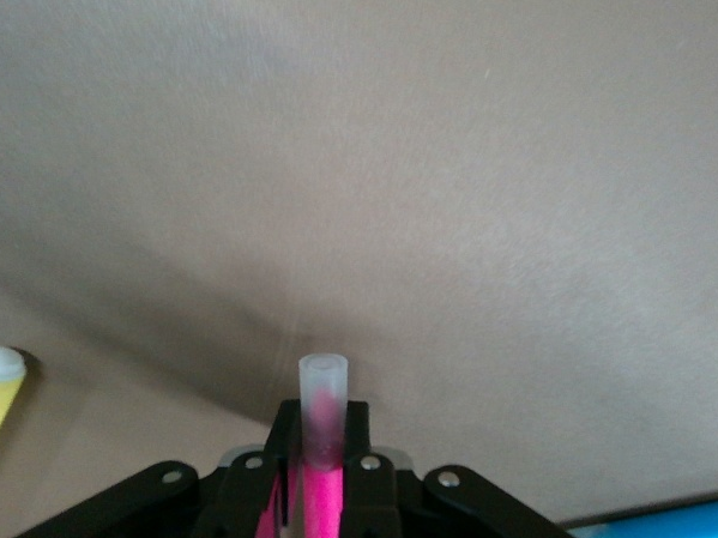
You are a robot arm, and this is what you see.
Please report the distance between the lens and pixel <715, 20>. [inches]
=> approx. 5.8in
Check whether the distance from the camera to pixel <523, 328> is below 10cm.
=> no
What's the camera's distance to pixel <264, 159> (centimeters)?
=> approx. 14.9cm
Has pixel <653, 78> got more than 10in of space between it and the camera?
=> no
